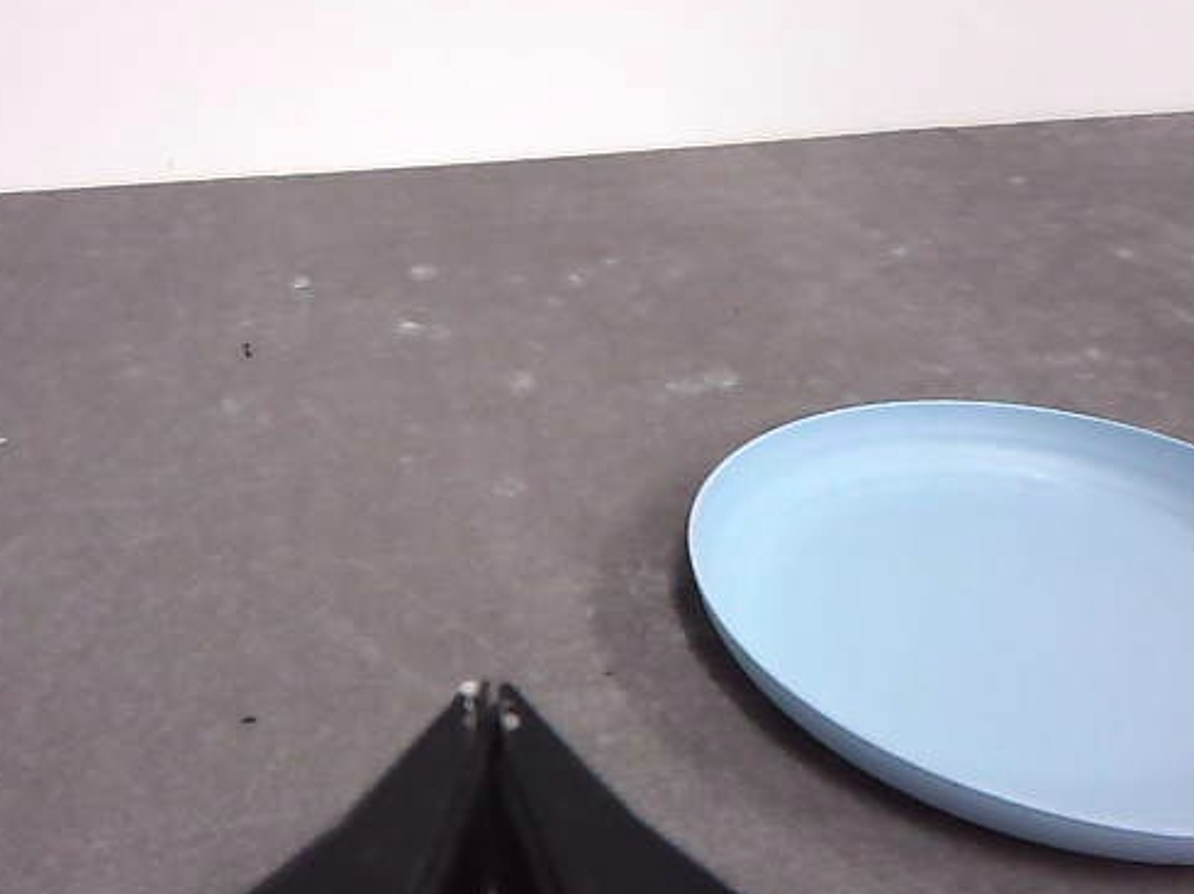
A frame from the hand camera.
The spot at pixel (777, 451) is 2.3 centimeters above the tabletop.
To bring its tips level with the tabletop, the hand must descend 11.9 centimeters.
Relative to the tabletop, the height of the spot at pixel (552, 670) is 0.0 centimeters.
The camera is 21.3 centimeters above the tabletop.
